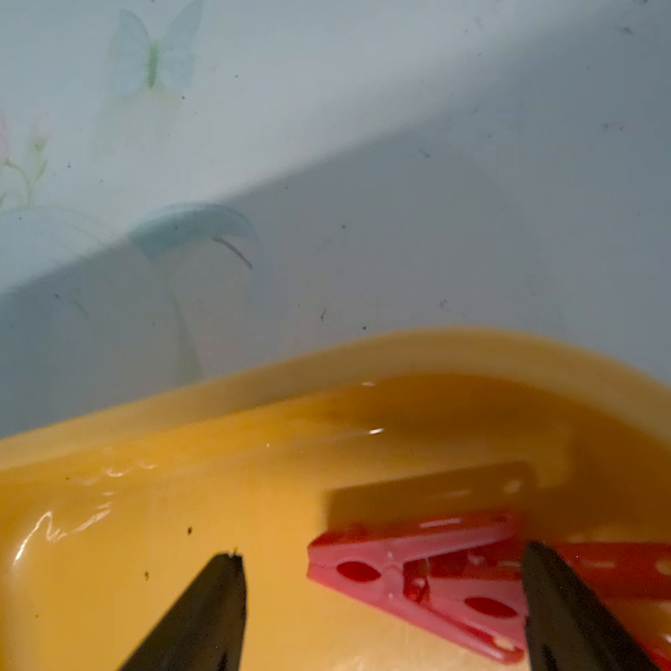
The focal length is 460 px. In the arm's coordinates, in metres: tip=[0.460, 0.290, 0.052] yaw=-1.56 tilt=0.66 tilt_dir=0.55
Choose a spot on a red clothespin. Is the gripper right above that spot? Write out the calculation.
Red clothespin: pixel (435, 572)
Going straight down, the gripper lands at: (406, 532)
Gap right in the picture ≈ 0.007 m
Gap up in the picture ≈ -0.008 m
Picture right, in the arm's axes = (cos(yaw), sin(yaw)) = (cos(-1.56), sin(-1.56)) = (0.011, -1.000)
Picture up, in the arm's axes = (-sin(yaw), cos(yaw)) = (1.000, 0.011)
Move = gap right × picture right + gap up × picture up = 0.007 × (0.011, -1.000) + (-0.008) × (1.000, 0.011) = (-0.008, -0.007) m
Goal = tip + move = (0.460, 0.290) + (-0.008, -0.007) = (0.452, 0.283) m
Distance to move = √((-0.008)² + (-0.007)²) = 0.011 m
Lined up (within 0.02 m)? 0.011 < 0.02, so yes
